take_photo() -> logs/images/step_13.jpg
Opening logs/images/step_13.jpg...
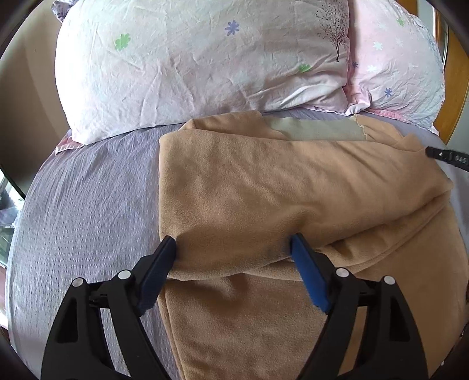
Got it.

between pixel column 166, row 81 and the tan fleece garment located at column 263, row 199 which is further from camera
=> It's pixel column 166, row 81.
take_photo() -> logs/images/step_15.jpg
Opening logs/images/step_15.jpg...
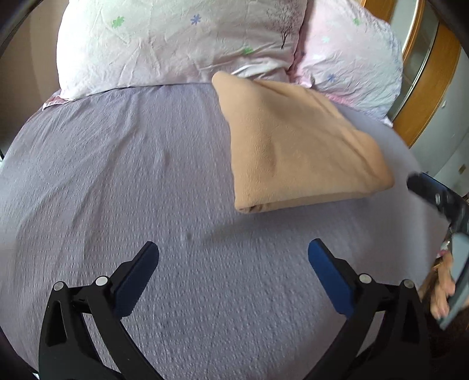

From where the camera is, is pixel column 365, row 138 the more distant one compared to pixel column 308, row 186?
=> yes
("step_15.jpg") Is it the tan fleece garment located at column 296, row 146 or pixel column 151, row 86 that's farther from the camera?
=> It's pixel column 151, row 86.
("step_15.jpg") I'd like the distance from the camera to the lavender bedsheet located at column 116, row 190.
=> 13.9 cm.
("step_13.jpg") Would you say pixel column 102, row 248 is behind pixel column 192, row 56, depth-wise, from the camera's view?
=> no
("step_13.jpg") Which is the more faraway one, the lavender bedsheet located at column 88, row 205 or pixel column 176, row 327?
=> The lavender bedsheet located at column 88, row 205 is the farther one.
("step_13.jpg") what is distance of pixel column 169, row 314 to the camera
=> About 10.6 cm.
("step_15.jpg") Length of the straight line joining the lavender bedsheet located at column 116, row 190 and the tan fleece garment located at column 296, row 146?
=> Roughly 15.9 cm.
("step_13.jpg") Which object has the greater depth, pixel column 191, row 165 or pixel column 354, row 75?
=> Pixel column 354, row 75 is the farther one.
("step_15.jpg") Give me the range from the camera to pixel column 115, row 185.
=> Maybe 14.1 cm.
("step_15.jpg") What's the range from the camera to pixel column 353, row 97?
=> Pixel column 353, row 97 sits about 40.5 cm away.
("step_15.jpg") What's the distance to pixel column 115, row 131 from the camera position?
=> 18.4 cm, roughly.
